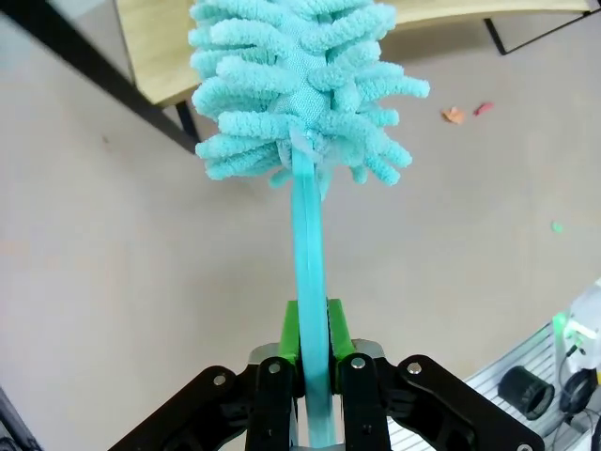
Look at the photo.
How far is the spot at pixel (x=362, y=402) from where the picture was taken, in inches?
3.4
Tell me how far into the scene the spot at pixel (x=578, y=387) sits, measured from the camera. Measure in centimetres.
63.5
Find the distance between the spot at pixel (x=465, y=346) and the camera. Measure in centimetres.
38.2
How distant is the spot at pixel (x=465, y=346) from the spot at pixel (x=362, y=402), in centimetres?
36.0
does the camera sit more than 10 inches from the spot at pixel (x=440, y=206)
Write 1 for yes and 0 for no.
1
